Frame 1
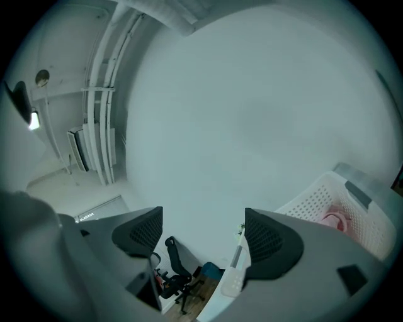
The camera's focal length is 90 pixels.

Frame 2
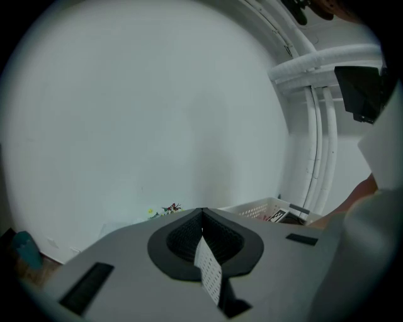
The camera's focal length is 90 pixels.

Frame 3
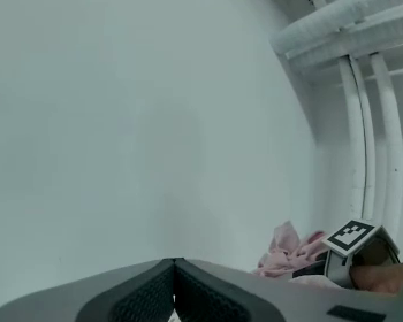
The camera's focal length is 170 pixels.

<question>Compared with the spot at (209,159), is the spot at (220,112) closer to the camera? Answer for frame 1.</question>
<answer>yes</answer>
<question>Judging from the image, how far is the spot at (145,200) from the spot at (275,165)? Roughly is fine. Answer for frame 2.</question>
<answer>94 centimetres</answer>
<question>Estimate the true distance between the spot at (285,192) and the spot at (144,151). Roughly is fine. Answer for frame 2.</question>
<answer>151 centimetres</answer>
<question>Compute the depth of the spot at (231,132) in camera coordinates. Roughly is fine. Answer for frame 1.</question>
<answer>43 centimetres</answer>
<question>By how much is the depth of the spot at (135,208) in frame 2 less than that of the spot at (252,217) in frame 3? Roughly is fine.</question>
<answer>34 centimetres</answer>
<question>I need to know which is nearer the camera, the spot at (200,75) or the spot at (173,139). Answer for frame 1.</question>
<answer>the spot at (200,75)</answer>
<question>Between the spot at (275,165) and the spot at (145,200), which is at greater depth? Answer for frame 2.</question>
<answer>the spot at (275,165)</answer>
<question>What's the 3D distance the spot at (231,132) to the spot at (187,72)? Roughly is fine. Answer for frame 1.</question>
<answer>46 centimetres</answer>
